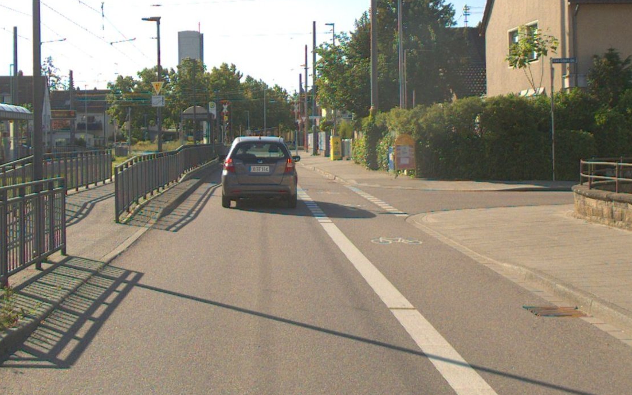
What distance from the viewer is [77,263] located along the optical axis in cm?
1109

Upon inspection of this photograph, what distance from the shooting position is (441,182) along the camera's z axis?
30311 mm

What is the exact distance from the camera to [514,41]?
127 feet

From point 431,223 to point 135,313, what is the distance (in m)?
9.39

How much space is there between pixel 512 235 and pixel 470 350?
7.74 m

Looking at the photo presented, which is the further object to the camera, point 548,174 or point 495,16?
point 495,16

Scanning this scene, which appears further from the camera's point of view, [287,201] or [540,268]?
[287,201]

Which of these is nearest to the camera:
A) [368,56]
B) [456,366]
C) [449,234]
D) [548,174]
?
[456,366]

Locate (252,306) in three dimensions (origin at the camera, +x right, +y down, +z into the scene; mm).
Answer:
(-583, 949, 8487)

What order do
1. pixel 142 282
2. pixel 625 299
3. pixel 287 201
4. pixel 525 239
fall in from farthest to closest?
pixel 287 201, pixel 525 239, pixel 142 282, pixel 625 299

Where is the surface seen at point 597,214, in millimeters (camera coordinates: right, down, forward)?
(4703, 270, 15750)

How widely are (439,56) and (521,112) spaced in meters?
18.9

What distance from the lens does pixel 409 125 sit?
33.0 meters

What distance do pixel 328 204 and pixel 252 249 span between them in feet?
27.7

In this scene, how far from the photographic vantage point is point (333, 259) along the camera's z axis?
12.0 metres

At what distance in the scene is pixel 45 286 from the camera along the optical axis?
9.22 metres

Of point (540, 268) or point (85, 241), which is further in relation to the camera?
point (85, 241)

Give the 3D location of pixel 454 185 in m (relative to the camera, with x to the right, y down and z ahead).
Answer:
(4.33, -0.37, 29.31)

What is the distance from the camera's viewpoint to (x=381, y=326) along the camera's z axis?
7.75 metres

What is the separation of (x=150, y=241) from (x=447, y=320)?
6.74m

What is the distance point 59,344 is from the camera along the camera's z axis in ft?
22.6

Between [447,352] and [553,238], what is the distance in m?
7.20

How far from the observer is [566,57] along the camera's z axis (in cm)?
2959
